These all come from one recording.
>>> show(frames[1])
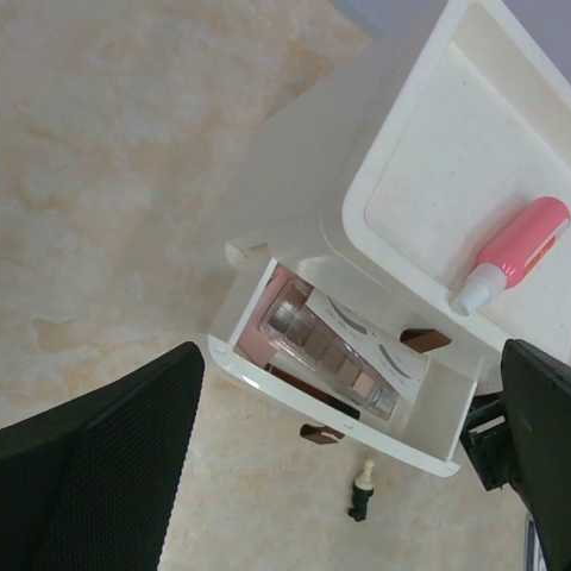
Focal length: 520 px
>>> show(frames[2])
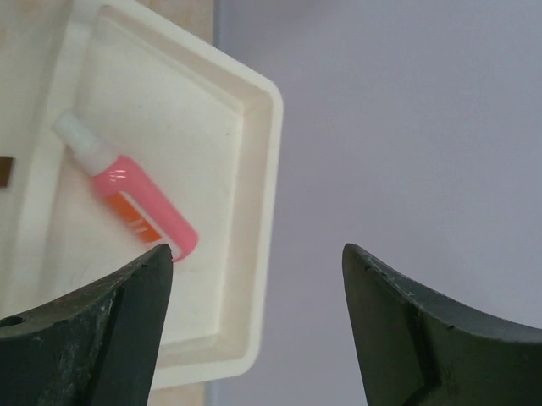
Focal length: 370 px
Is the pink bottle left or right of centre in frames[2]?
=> left
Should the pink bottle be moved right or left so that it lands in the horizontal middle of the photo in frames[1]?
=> left
